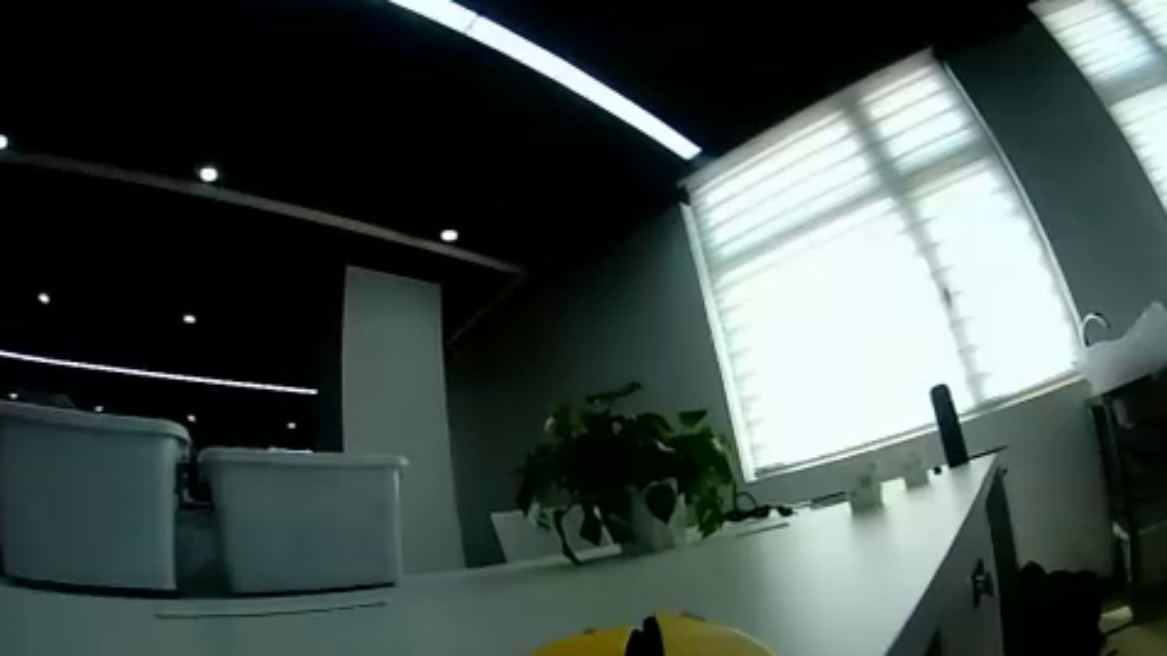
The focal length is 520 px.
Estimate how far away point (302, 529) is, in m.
0.696
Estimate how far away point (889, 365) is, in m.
2.168
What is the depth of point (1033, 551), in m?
1.578
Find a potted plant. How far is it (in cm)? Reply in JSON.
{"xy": [615, 466], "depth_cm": 93.4}
